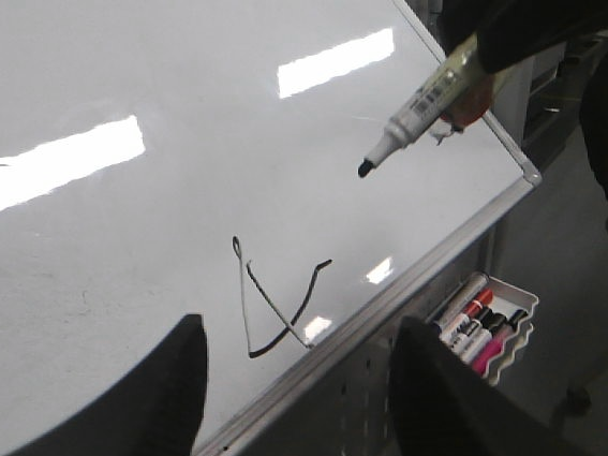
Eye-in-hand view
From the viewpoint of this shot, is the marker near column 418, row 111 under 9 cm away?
No
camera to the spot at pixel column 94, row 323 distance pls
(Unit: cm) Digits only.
30.4
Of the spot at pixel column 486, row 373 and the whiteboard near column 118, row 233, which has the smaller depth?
whiteboard near column 118, row 233
